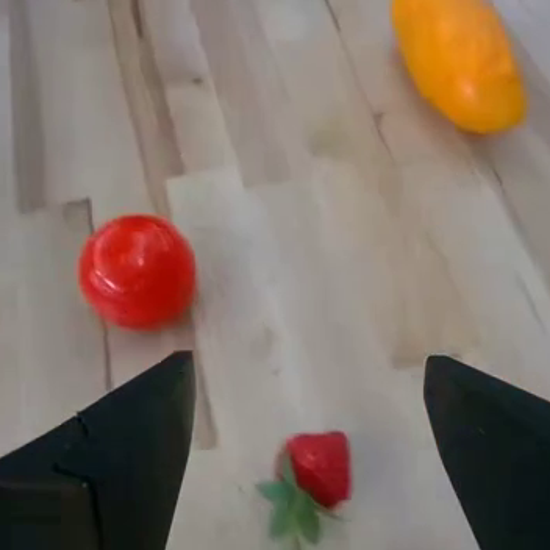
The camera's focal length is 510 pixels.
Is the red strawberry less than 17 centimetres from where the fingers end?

yes

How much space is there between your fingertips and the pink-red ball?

13.4 centimetres

